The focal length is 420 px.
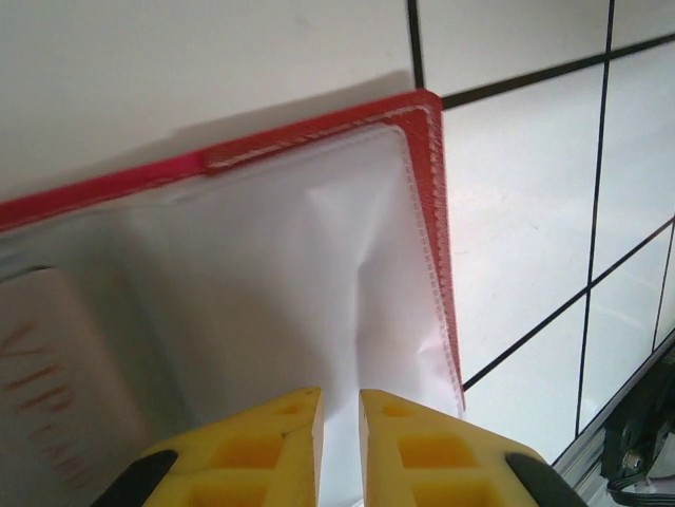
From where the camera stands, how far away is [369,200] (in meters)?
0.091

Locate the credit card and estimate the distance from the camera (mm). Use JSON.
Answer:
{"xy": [53, 401], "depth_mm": 65}

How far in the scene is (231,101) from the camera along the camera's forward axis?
80 millimetres

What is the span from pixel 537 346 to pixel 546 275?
3.3cm

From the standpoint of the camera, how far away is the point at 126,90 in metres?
0.069

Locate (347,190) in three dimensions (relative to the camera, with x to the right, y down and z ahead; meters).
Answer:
(0.002, -0.014, 0.087)

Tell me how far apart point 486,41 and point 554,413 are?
181 mm

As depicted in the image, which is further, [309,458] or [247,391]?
[247,391]

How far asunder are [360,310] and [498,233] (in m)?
0.068

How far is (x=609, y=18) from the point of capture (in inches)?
5.88

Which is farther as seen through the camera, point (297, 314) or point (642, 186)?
point (642, 186)

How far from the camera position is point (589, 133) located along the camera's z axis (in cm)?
16.1

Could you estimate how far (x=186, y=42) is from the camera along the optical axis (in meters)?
0.073

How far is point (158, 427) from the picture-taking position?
7.8 centimetres

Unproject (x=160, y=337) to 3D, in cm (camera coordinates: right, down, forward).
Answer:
(-3.2, 1.5, 7.5)

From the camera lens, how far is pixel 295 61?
0.085 m

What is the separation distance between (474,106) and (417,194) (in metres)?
0.039

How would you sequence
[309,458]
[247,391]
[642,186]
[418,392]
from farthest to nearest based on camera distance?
[642,186]
[418,392]
[247,391]
[309,458]
